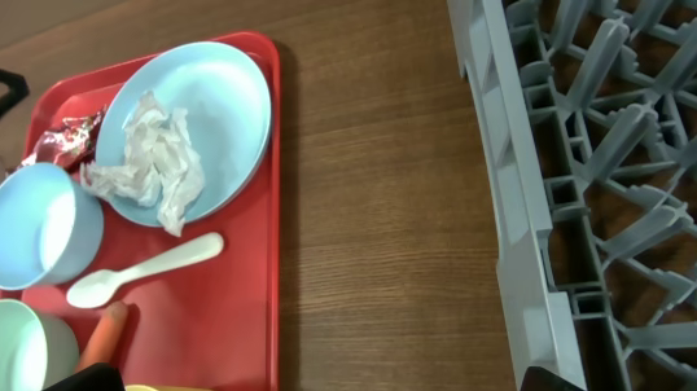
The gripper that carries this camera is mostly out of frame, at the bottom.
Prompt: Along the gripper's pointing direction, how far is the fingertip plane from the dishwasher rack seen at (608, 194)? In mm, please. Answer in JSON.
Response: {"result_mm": 191}

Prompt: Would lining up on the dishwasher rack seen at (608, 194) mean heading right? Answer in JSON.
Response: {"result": true}

